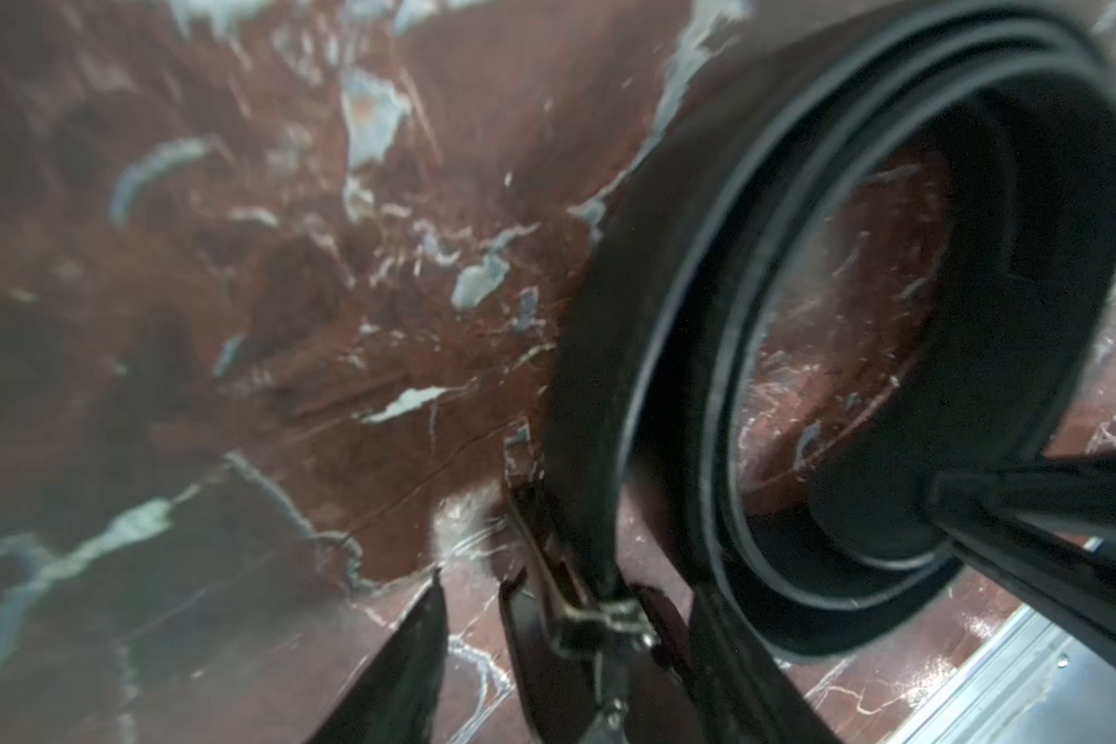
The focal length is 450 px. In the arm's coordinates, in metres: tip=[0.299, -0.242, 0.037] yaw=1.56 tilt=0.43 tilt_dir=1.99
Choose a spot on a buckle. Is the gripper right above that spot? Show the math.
Buckle: at (596, 616)
Spot straight below the gripper: (570, 602)
Gap right in the image ≈ -0.003 m
Gap up in the image ≈ 0.015 m, ignoring height (the point only appears below the landing spot because of the viewpoint)
Image right, in the arm's axes = (cos(yaw), sin(yaw)) = (cos(1.56), sin(1.56)) = (0.011, 1.000)
Image up, in the arm's axes = (-sin(yaw), cos(yaw)) = (-1.000, 0.011)
Move = gap right × image right + gap up × image up = -0.003 × (0.011, 1.000) + 0.015 × (-1.000, 0.011) = (-0.015, -0.003) m
Goal = tip + move = (0.299, -0.242) + (-0.015, -0.003) = (0.284, -0.245) m
Length of the move = √((-0.015)² + (-0.003)²) = 0.015 m
Lined up (within 0.02 m)? 0.015 < 0.02, so yes
